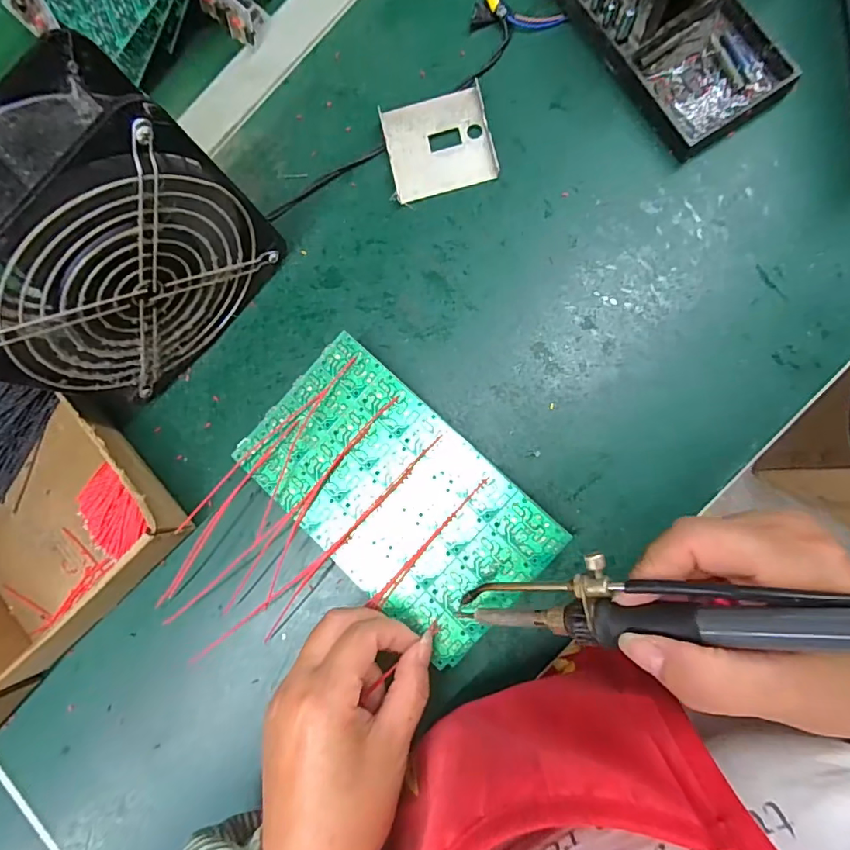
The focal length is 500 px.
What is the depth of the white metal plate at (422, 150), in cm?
33.5
